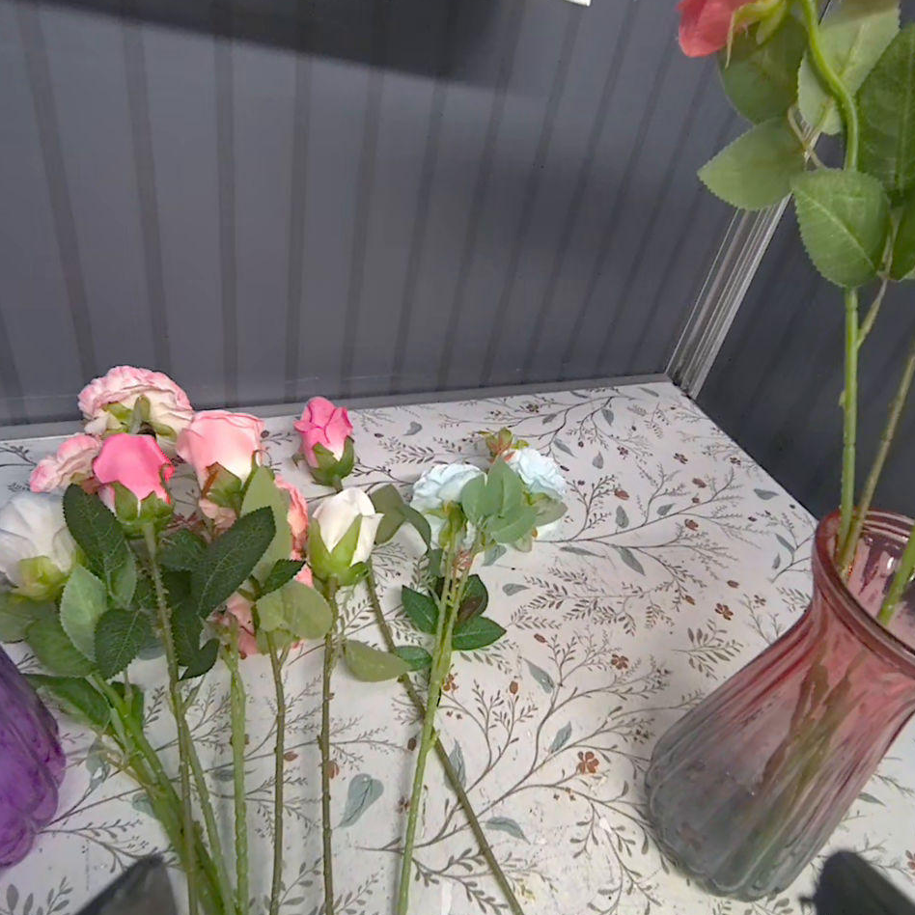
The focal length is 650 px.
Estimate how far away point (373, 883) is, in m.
0.35
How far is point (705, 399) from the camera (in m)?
0.91
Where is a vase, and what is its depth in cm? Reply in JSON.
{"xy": [760, 770], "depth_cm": 33.1}
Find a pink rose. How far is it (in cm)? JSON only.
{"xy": [219, 440], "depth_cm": 42.8}
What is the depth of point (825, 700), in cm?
29.9
